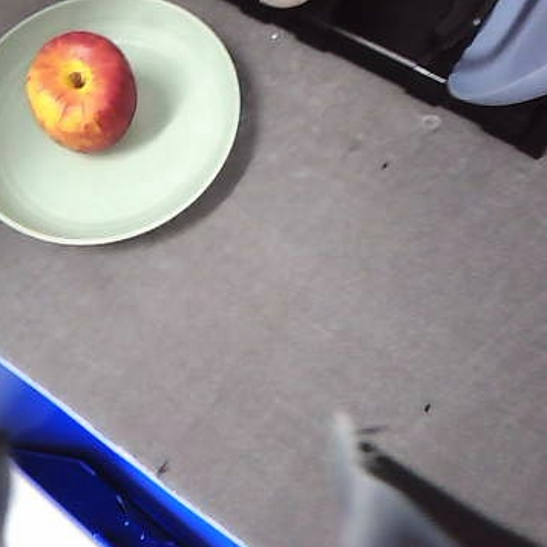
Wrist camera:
Does the left side of the frame lie nearer to the apple than the right side does?
yes

To hold on to the apple for as long as possible while panning, which way should the camera go, right or left?
left

